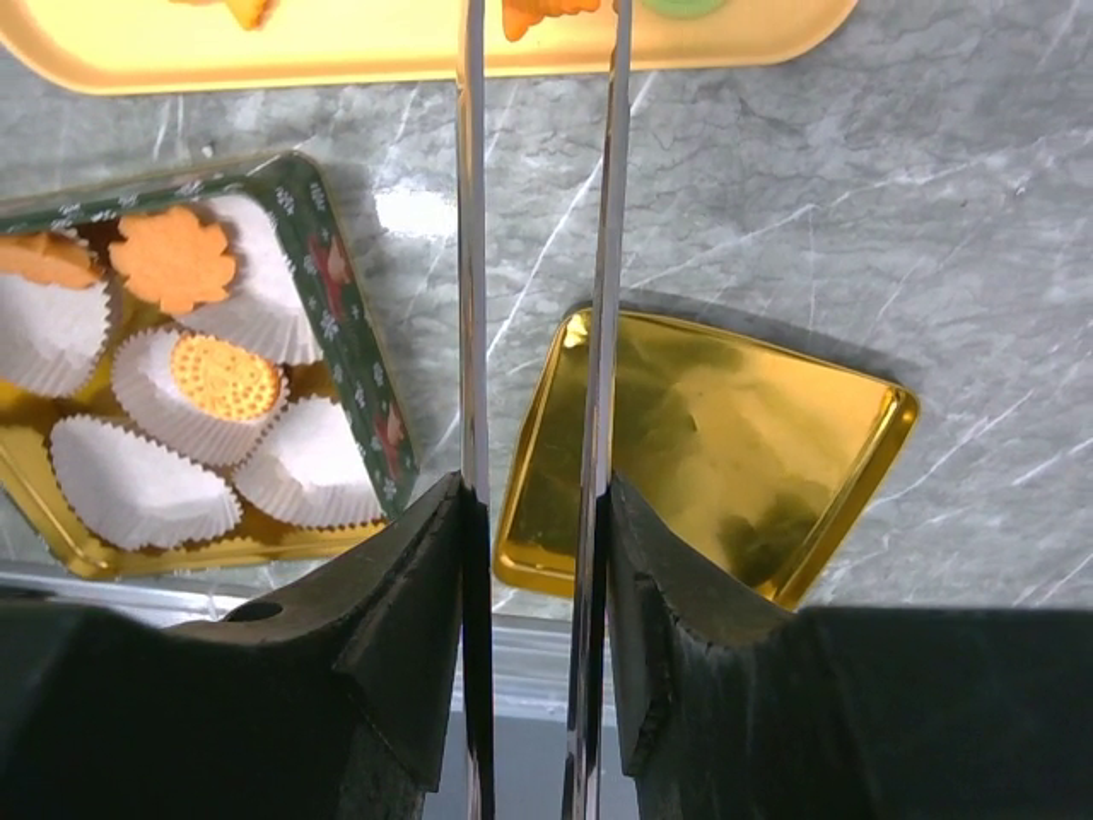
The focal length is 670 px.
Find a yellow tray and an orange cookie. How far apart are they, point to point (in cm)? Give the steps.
Yellow tray: at (96, 46), depth ≈ 24.7 cm
Orange cookie: at (176, 263), depth ≈ 27.1 cm
Difference across the image ≈ 7.7 cm
Depth difference = 27.1 - 24.7 = 2.4 cm
Total distance = √(difference across the image² + depth difference²) = √(7.7² + 2.4²) = 8.1 cm
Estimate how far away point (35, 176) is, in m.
0.276
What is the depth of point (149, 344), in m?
0.295
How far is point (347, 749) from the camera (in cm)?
6.9
